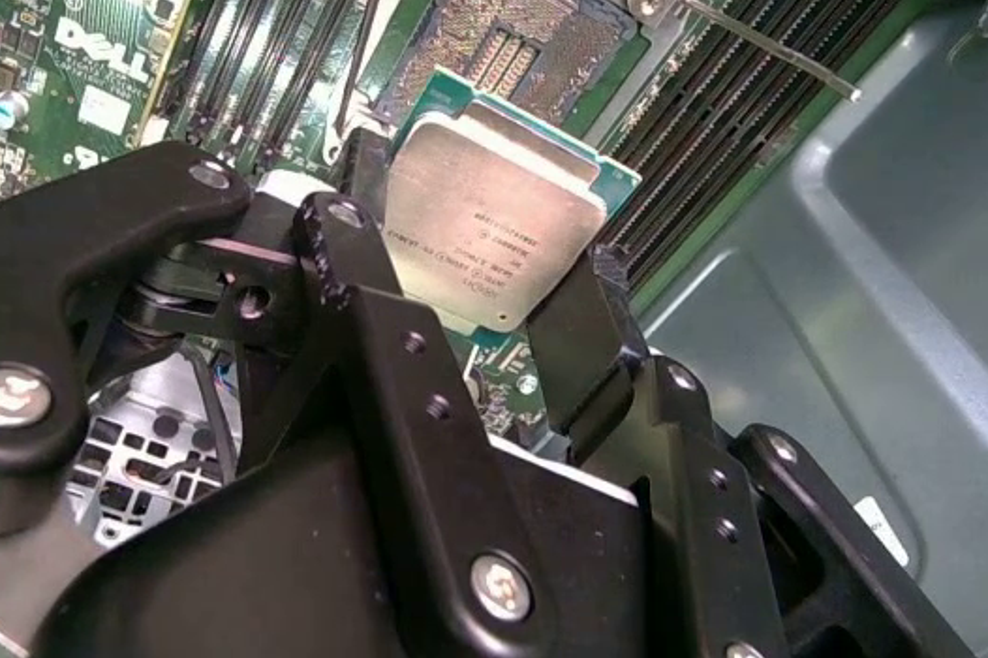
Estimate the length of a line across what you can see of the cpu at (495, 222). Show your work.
Actual size ≈ 4.2 cm
Opposite edges: (390, 162), (571, 265)
Apparent size = √((571 - 390)² + (265 - 162)²) = 208 px
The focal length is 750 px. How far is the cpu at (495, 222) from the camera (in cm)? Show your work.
Depth = focal length · actual size / apparent size = 750 · 4.2 / 208 = 15.1 cm
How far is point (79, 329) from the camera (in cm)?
8.7
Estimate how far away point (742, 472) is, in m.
0.10
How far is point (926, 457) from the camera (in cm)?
15.0
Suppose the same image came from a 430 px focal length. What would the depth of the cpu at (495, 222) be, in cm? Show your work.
Depth = focal length · actual size / apparent size = 430 · 4.2 / 208 = 8.7 cm
